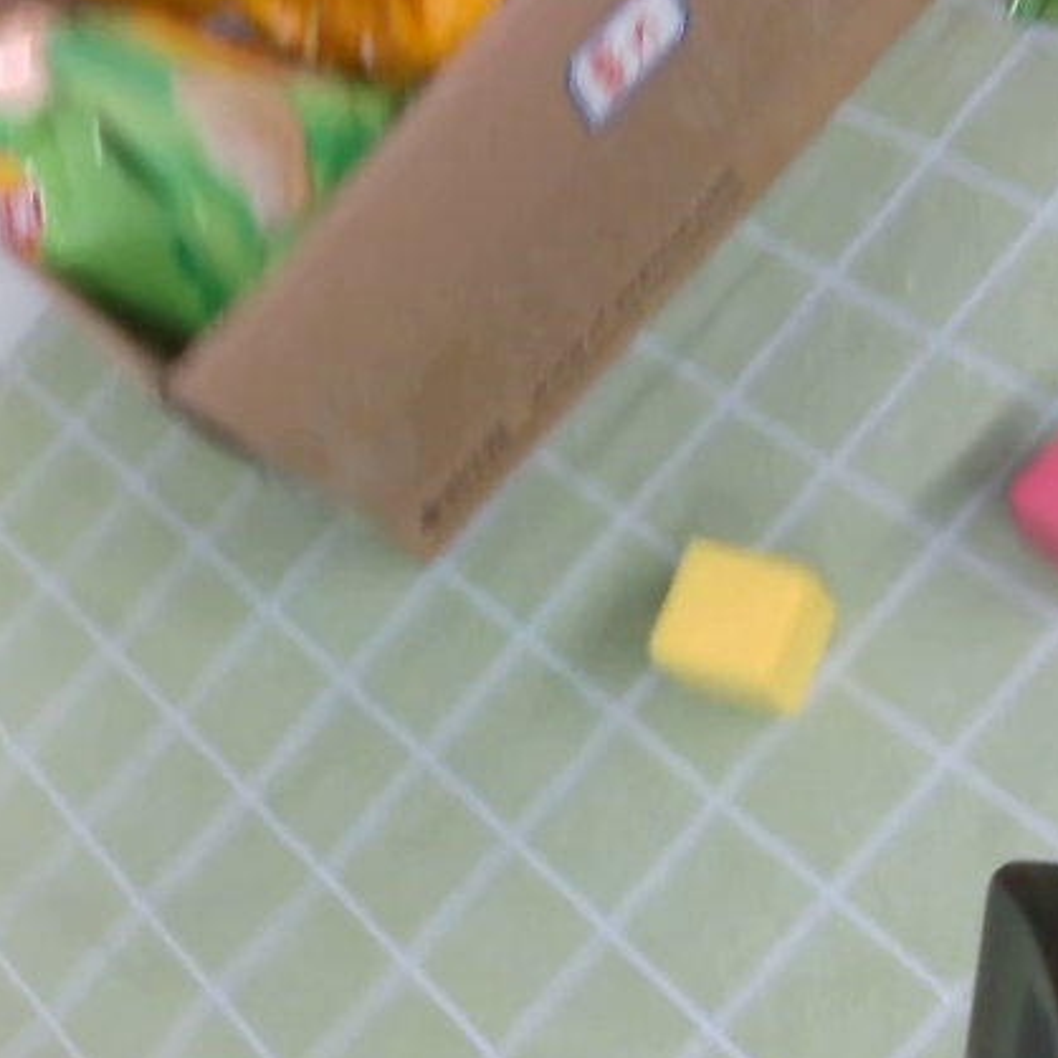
How much jaw opening does the yellow cube require?
4.9 cm

What is the depth value of the yellow cube?
41.5 cm

